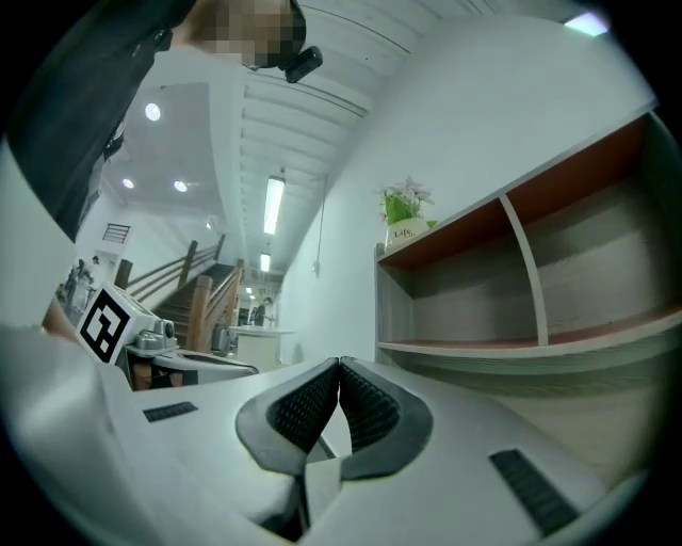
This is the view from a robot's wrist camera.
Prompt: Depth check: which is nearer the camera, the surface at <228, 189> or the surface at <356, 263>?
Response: surface at <356, 263>

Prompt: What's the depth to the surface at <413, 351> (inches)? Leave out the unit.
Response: 10.5

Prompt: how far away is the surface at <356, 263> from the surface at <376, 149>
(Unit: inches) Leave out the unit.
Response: 29.3

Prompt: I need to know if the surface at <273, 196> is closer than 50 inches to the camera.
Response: No

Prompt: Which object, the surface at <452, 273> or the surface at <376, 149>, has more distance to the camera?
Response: surface at <376, 149>

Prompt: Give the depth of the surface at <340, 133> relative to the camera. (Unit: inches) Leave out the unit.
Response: 57.6

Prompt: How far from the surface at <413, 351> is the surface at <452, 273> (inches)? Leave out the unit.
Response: 8.6

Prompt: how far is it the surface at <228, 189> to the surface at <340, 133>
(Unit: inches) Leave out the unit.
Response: 64.2

